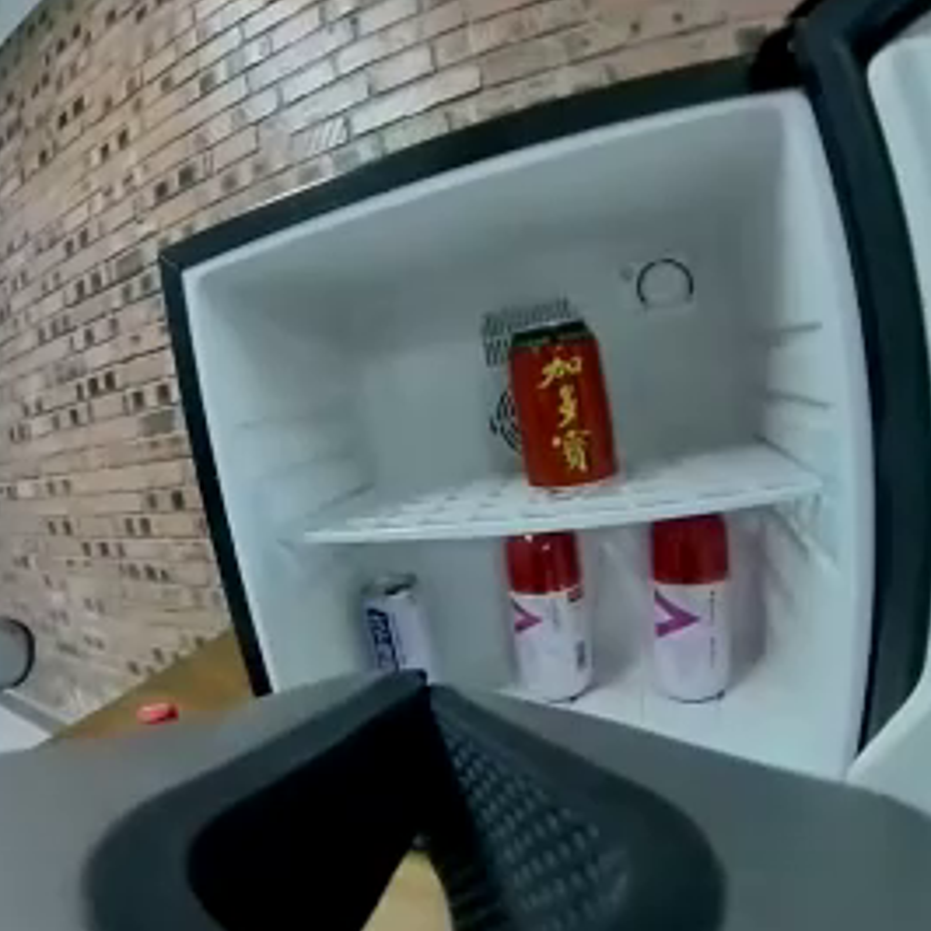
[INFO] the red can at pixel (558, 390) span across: 6.3 cm
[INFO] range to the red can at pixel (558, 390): 33.7 cm
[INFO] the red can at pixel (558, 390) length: 10.3 cm
